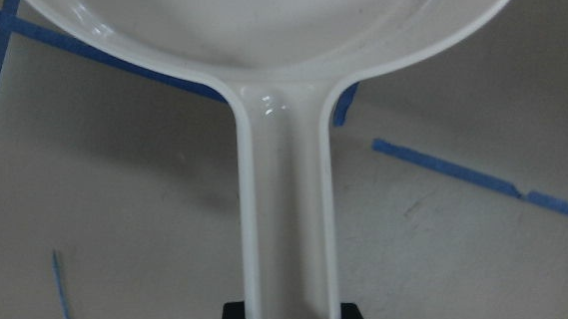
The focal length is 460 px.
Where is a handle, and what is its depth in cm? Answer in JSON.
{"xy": [292, 303], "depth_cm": 14.7}
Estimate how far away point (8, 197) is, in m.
0.328
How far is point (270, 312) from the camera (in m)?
0.145
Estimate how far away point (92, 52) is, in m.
0.321
